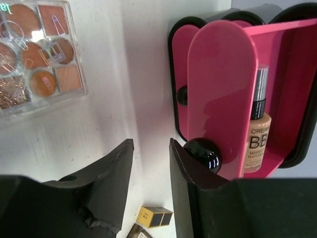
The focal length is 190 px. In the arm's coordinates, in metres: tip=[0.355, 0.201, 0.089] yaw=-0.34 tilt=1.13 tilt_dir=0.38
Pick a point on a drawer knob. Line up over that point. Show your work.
Drawer knob: pixel (202, 154)
Where the gripper would land: (89, 128)
Offset right in the picture ≈ 0.005 m
Offset up in the picture ≈ -0.001 m
Picture right, in the arm's axes = (cos(yaw), sin(yaw)) = (cos(-0.34), sin(-0.34)) = (0.943, -0.333)
Picture up, in the arm's axes = (-sin(yaw), cos(yaw)) = (0.333, 0.943)
Move = offset right * picture right + offset up * picture up = 0.005 * (0.943, -0.333) + (-0.001) * (0.333, 0.943) = (0.004, -0.003) m
New position = tip + move = (0.355, 0.201) + (0.004, -0.003) = (0.359, 0.198) m
Length of the move = sqrt(0.004^2 + (-0.003)^2) = 0.005 m
Lined up already (within 0.02 m)? 0.005 < 0.02, so yes
